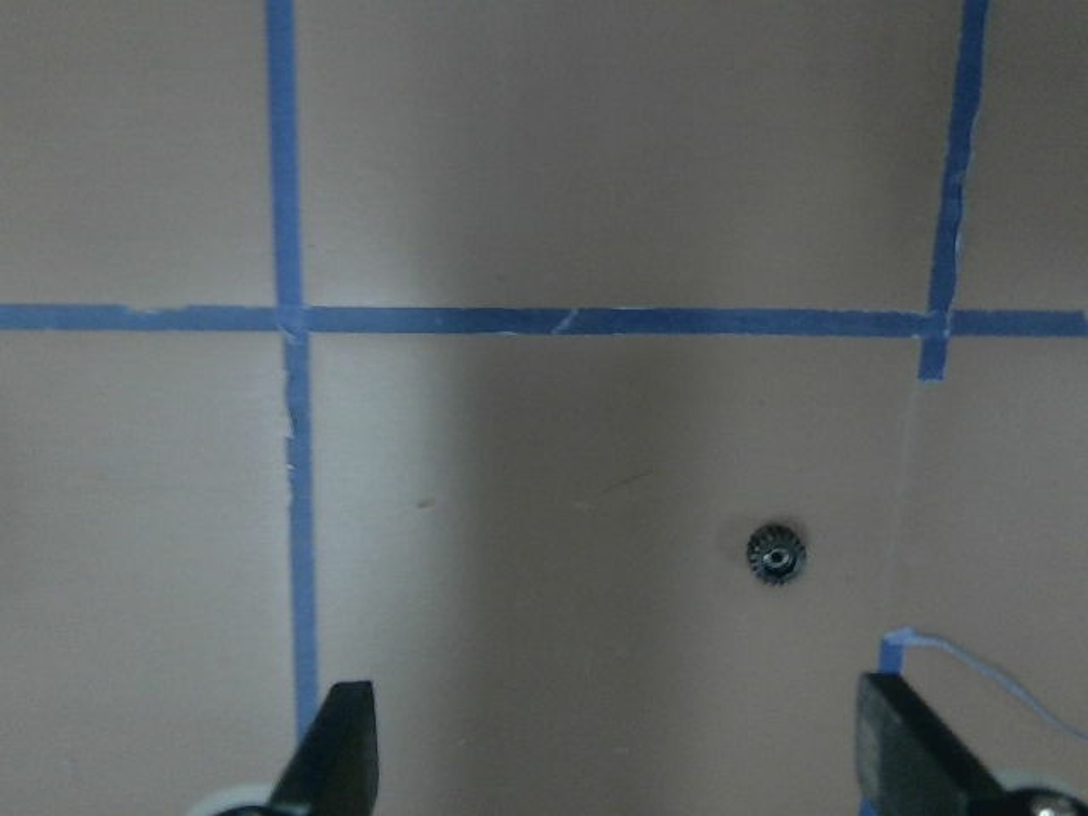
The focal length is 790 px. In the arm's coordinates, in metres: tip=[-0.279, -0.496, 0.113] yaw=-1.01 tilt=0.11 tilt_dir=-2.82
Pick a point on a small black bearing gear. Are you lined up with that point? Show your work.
Small black bearing gear: at (776, 553)
Going straight down, the gripper lands at: (592, 501)
Offset right in the picture: about 0.065 m
Offset up in the picture: about -0.018 m
Picture right, in the arm's axes = (cos(yaw), sin(yaw)) = (cos(-1.01), sin(-1.01)) = (0.532, -0.847)
Picture up, in the arm's axes = (-sin(yaw), cos(yaw)) = (0.847, 0.532)
Move = offset right * picture right + offset up * picture up = 0.065 * (0.532, -0.847) + (-0.018) * (0.847, 0.532) = (0.019, -0.065) m
Goal = tip + move = (-0.279, -0.496) + (0.019, -0.065) = (-0.260, -0.561) m
Length of the move = sqrt(0.019^2 + (-0.065)^2) = 0.068 m
Lined up (within 0.02 m)? 0.068 >= 0.02, so no
